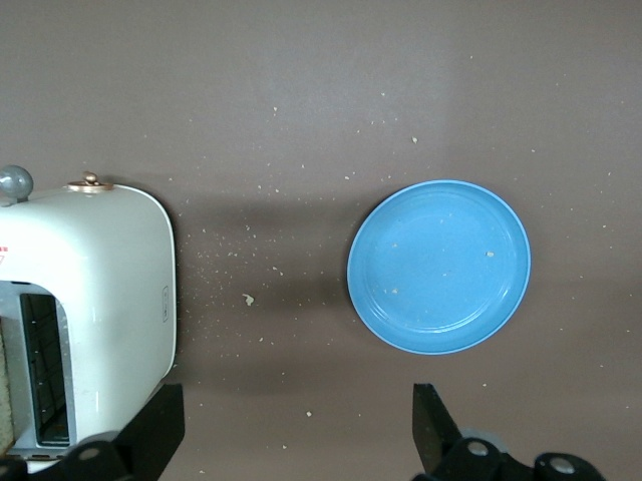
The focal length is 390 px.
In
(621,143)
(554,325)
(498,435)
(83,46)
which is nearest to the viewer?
(83,46)

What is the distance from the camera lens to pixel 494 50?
390 mm

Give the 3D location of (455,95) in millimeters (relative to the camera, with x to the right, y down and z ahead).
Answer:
(136, -155, 400)

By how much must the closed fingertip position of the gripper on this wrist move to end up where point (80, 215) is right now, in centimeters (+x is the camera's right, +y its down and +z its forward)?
(-17.6, -8.4, 13.0)

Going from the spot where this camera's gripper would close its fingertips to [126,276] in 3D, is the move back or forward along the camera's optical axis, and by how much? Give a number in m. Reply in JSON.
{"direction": "forward", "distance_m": 0.153}

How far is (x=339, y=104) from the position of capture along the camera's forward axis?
1.311 ft

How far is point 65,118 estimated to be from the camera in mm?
395

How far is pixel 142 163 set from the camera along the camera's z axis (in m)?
0.408

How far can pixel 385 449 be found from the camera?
0.502 metres

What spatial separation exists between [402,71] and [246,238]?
0.789 feet

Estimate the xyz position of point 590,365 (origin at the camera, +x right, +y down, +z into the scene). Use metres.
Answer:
(0.332, 0.150, 0.480)

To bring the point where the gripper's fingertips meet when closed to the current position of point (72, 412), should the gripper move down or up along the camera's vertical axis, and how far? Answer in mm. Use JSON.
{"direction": "down", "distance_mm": 65}

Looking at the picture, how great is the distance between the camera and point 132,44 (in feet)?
1.250

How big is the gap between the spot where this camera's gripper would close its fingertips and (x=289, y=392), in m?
0.338

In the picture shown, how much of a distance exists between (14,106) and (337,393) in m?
0.472

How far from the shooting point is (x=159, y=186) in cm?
41.4

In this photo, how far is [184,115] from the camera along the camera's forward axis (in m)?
0.398

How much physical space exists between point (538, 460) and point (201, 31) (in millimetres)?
425

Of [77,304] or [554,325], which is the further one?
[554,325]

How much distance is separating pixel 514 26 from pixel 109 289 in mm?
444

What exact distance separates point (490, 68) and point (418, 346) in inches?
12.14

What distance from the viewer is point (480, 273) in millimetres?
439

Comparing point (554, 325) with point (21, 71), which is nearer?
point (21, 71)

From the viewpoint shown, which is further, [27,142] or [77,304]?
[27,142]

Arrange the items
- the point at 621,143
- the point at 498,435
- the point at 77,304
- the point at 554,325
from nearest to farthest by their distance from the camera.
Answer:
the point at 77,304 < the point at 621,143 < the point at 554,325 < the point at 498,435

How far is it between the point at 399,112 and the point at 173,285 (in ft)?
0.992

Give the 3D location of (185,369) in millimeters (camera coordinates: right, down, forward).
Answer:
(-168, 150, 467)
